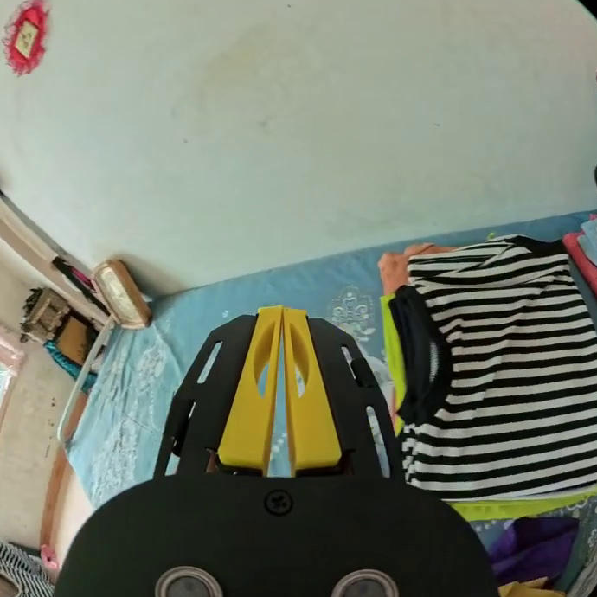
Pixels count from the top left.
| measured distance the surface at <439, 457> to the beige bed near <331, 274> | Beige bed not found |
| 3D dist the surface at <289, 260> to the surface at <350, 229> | 0.20 meters |
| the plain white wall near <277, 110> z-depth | 0.36 meters |
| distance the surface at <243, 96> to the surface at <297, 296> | 0.43 meters |
